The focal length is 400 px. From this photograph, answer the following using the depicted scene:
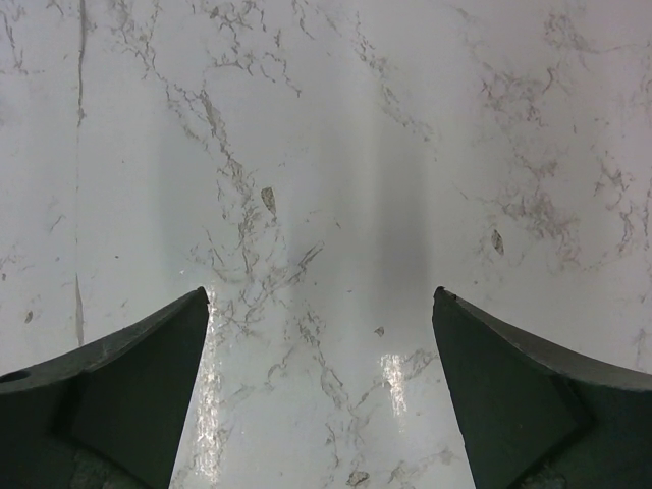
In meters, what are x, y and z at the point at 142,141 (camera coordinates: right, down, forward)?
(-0.104, -0.060, 0.227)

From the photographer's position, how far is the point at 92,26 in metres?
0.230

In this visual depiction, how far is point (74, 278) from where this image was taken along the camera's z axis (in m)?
0.227

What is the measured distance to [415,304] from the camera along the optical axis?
0.218 metres

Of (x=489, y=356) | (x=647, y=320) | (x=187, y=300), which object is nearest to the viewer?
(x=489, y=356)

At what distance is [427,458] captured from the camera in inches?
8.48

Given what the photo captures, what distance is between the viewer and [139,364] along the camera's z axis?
0.312 feet

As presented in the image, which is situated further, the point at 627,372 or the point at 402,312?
the point at 402,312

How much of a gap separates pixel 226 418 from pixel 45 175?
0.174 metres

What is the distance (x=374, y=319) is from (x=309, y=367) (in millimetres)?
45

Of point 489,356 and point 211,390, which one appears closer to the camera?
point 489,356

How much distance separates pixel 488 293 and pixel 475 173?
66mm

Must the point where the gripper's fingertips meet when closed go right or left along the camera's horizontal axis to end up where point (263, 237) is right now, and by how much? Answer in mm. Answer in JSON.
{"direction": "left", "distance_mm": 32}

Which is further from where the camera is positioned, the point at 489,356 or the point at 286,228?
the point at 286,228

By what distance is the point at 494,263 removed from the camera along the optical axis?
0.216 metres

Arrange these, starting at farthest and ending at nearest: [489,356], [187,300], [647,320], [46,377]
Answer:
[647,320], [187,300], [489,356], [46,377]

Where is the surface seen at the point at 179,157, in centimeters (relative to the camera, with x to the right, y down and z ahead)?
(-8.2, -5.0, 22.5)

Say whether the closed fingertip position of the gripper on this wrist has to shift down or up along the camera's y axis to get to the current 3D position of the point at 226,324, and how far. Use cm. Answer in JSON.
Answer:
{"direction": "down", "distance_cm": 2.3}

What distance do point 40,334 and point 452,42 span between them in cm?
28.7

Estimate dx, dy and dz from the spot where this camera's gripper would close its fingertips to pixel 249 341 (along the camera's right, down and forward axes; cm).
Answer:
(-4.0, 3.3, 7.2)

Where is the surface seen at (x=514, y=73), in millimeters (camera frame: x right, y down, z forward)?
(105, -95, 218)

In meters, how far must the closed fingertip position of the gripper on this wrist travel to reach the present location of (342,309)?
0.073

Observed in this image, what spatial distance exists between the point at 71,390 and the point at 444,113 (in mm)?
211

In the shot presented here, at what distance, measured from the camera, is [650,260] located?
212 mm

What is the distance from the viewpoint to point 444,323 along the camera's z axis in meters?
0.135

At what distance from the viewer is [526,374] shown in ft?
0.267

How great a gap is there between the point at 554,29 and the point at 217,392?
275 mm
